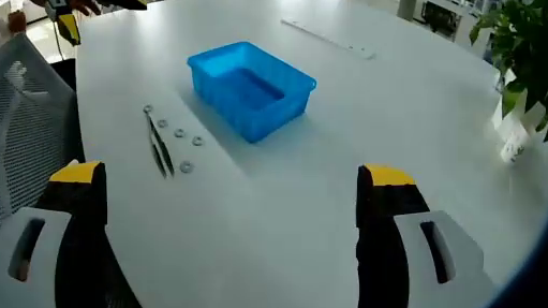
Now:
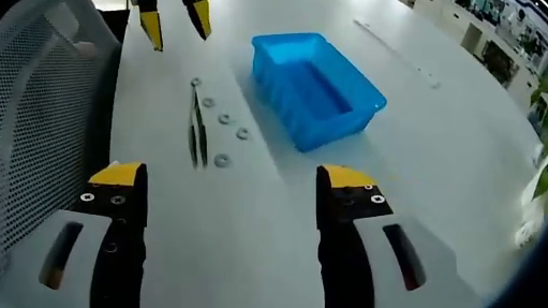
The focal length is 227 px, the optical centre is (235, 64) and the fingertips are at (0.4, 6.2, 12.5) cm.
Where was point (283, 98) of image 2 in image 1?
[225, 103]
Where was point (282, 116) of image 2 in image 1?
[227, 118]
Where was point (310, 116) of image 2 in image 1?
[250, 112]
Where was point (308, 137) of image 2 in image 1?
[253, 130]
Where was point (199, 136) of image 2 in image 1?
[162, 152]
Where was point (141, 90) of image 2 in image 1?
[101, 125]
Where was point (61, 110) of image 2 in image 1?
[40, 157]
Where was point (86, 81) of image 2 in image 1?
[53, 129]
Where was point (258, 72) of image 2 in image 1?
[199, 87]
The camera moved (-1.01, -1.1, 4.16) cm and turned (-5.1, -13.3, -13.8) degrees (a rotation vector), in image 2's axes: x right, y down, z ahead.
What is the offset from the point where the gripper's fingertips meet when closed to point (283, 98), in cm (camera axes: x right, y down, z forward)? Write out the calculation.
In image 1: (225, 103)
Lens distortion: too large to triangulate
Depth ≈ 25.4 cm
Right of the camera = (x - centre x) * depth / focal length = (283 - 235) * 25.4 / 227 = 5.4 cm
Down from the camera = (y - centre y) * depth / focal length = (98 - 64) * 25.4 / 227 = 3.8 cm
Offset = (right, down, depth) - fingertips = (5.4, 3.8, 25.4) - (0.4, 6.2, 12.5) = (5.0, -2.4, 12.9) cm
Is that point where the fingertips would close? no
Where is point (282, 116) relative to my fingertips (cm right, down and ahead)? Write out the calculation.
In image 1: (227, 118)
Lens distortion: small
With the camera's turn undone = (227, 118) rotated by (5.1, 13.3, 13.8) degrees = (269, 101)
Shift in y = 101 - 116 = -15 px
Pixels from centre = 101 - 64 = 37 px
Depth = (focal length * move down - pixels from centre * move ahead) / shift = (227 * (-1.1) - 37 * 4.16) / (-15) = (-249.7 - 153.92) / (-15) = -403.62 / (-15) = 26.9 cm
Right of the camera ≈ 5.8 cm
Down from the camera ≈ 6.3 cm
Offset = (right, down, depth) - fingertips = (5.8, 6.3, 26.9) - (0.4, 6.2, 12.5) = (5.4, 0.1, 14.4) cm
Is that point where the fingertips would close? no
